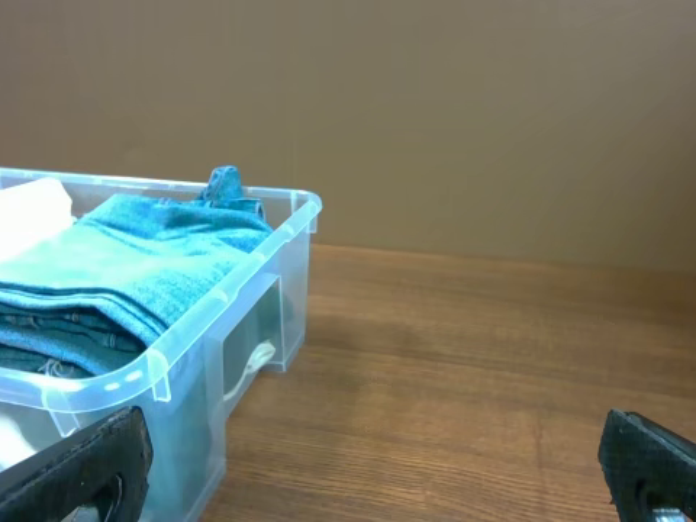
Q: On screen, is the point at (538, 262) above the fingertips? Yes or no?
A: Yes
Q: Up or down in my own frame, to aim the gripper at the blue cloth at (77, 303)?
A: Down
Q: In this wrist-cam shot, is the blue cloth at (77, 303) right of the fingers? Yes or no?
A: No
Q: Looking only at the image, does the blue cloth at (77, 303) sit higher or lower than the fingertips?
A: Higher
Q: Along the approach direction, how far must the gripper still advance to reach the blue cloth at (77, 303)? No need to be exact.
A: 0.14 m
